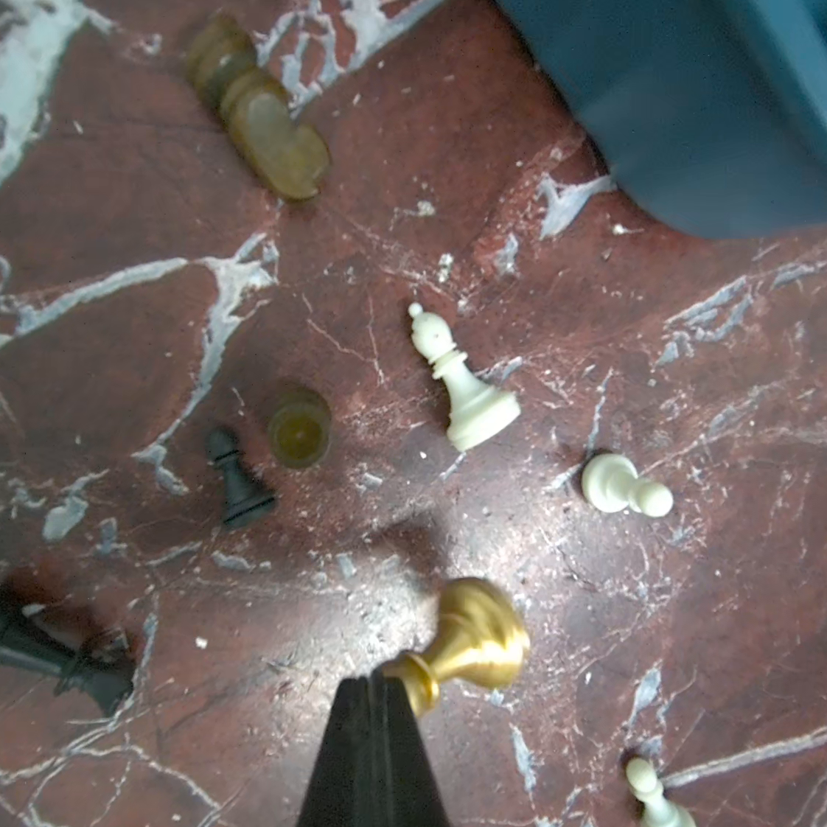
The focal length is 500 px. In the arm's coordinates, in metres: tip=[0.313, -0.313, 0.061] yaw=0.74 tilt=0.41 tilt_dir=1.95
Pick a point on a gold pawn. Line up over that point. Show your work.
Gold pawn: pixel (480, 644)
Where the gripper would land: (344, 590)
Offset right in the picture ≈ 0.027 m
Offset up in the picture ≈ 0.001 m
Picture right, in the arm's axes = (cos(yaw), sin(yaw)) = (cos(0.74), sin(0.74)) = (0.738, 0.674)
Picture up, in the arm's axes = (-sin(yaw), cos(yaw)) = (-0.674, 0.738)
Move = offset right · picture right + offset up · picture up = 0.027 · (0.738, 0.674) + 0.001 · (-0.674, 0.738) = (0.019, 0.019) m
Target = tip + move = (0.313, -0.313) + (0.019, 0.019) = (0.332, -0.294) m
Length of the move = √(0.019² + 0.019²) = 0.027 m
Lined up to begin with (within 0.02 m)? 0.027 ≥ 0.02, so no
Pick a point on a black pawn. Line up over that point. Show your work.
Black pawn: pixel (249, 500)
Where the gripper would land: (344, 590)
Offset right in the picture ≈ -0.025 m
Offset up in the picture ≈ 0.029 m
Picture right, in the arm's axes = (cos(yaw), sin(yaw)) = (cos(0.74), sin(0.74)) = (0.738, 0.674)
Picture up, in the arm's axes = (-sin(yaw), cos(yaw)) = (-0.674, 0.738)
Move = offset right · picture right + offset up · picture up = -0.025 · (0.738, 0.674) + 0.029 · (-0.674, 0.738) = (-0.038, 0.005) m
Target = tip + move = (0.313, -0.313) + (-0.038, 0.005) = (0.275, -0.308) m
Length of the move = √((-0.038)² + 0.005²) = 0.038 m
Lined up to begin with (within 0.02 m)? 0.038 ≥ 0.02, so no
